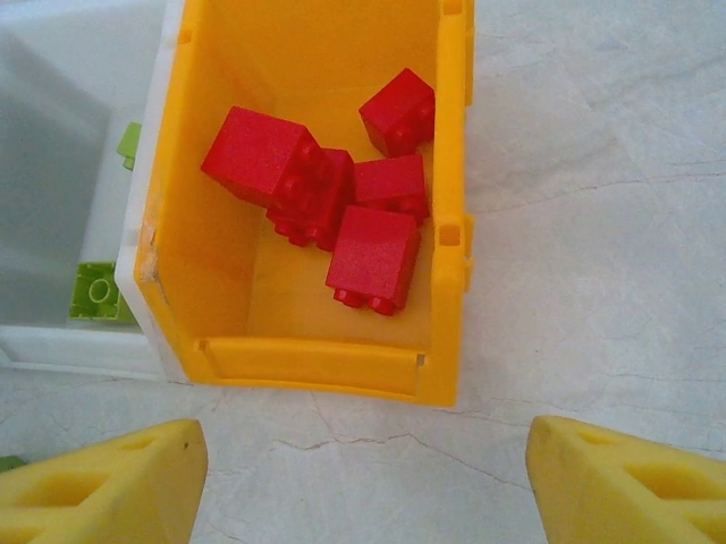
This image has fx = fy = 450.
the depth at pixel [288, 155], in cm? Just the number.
17.6
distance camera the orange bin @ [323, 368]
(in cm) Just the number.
18.1
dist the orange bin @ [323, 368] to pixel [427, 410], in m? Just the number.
0.059
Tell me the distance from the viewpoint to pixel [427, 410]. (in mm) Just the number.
207
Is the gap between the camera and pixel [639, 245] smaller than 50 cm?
Yes
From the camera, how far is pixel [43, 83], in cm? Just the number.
24.5
